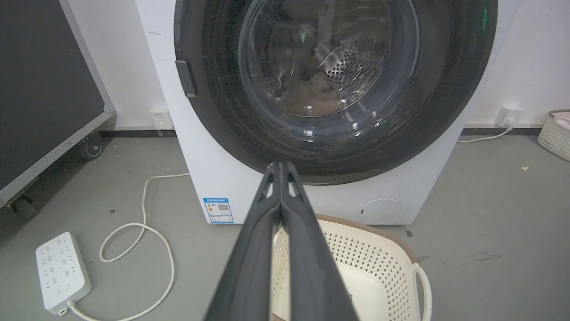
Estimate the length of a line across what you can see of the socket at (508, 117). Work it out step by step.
True span ~ 11.0 cm
Endpoints: (504, 126), (515, 105)
Span in the image = sqrt((515 - 504)**2 + (126 - 105)**2) = 24 px
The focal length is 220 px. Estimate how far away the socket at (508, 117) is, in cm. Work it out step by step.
Distance = focal length * true span / span in the image = 220 * 11.0 / 24 = 100.8 cm
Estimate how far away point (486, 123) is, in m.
1.044
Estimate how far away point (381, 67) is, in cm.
40.7
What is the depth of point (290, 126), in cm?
47.7
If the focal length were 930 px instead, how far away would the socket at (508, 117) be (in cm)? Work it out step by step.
Distance = focal length * true span / span in the image = 930 * 11.0 / 24 = 426.2 cm
